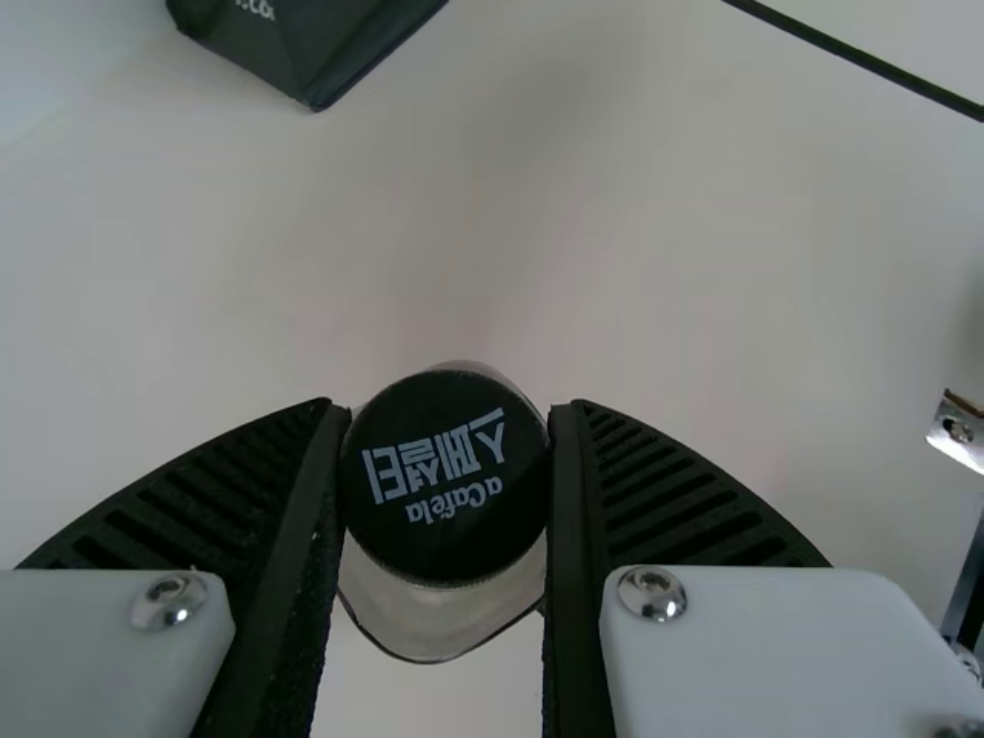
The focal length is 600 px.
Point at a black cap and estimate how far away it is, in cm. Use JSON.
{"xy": [446, 452], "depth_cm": 10.8}
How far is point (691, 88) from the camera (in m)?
0.427
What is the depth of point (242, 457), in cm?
10.1
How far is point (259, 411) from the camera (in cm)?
32.1
